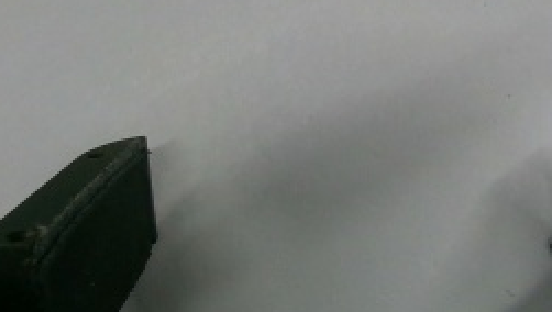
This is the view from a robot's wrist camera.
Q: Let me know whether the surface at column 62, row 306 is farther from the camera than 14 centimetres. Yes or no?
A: No
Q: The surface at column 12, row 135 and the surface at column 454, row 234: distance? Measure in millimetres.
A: Best guess: 108 millimetres.
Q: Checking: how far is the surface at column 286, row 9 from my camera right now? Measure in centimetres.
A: It's 13.2 centimetres away.
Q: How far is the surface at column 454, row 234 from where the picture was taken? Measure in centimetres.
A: It's 10.4 centimetres away.
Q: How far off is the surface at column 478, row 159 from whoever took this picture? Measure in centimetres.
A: It's roughly 11.0 centimetres from the lens.
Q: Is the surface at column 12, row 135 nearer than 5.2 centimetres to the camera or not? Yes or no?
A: No
